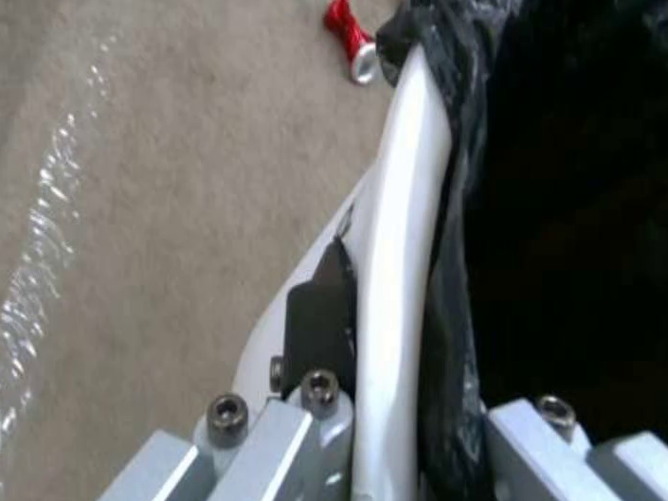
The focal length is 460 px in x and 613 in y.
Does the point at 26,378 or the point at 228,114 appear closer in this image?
the point at 26,378

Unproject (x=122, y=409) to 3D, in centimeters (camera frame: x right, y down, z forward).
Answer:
(-21.7, 12.3, 46.0)

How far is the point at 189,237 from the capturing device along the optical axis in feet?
1.821

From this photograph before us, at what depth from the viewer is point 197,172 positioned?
590 millimetres

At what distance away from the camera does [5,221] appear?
46.9cm

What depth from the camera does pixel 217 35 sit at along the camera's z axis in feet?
2.227

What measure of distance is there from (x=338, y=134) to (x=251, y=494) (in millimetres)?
671

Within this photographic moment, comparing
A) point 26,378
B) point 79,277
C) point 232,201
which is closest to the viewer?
point 26,378

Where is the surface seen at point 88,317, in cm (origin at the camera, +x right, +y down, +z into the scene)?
(-26.0, 5.3, 47.4)

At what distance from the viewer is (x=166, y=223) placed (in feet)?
1.799

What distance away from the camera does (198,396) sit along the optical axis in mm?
498

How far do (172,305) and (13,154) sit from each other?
213 millimetres

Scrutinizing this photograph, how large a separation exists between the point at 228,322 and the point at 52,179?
231 millimetres

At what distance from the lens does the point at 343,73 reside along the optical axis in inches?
30.31

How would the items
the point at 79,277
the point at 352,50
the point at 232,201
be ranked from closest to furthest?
the point at 79,277, the point at 232,201, the point at 352,50

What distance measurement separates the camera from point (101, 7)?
60.7 cm

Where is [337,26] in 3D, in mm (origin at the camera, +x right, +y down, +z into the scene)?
(5, -271, 759)

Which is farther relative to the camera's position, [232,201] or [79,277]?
[232,201]

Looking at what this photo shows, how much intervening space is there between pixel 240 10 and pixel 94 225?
0.351 metres

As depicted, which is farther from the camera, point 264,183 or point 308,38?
point 308,38

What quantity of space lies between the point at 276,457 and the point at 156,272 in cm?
48.6

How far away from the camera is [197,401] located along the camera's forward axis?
49.6cm

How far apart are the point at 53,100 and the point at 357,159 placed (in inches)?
16.29
